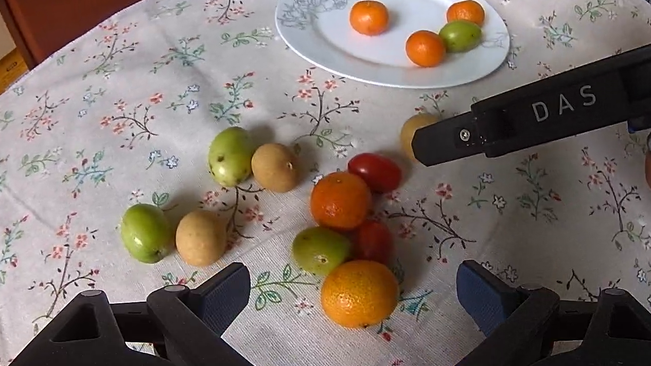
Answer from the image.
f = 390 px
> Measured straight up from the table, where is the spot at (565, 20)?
Its height is 2.0 cm.
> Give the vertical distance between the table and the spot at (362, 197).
Its height is 2.0 cm.
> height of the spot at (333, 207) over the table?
It's 2.0 cm up.
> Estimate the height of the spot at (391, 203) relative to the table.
Its height is 0.0 cm.
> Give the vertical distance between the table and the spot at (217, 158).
It's 2.0 cm up.
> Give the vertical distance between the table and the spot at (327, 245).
Its height is 1.9 cm.
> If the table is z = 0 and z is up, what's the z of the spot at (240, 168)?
It's 1.5 cm up.
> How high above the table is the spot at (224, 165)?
It's 1.9 cm up.
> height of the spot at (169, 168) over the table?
Its height is 0.0 cm.
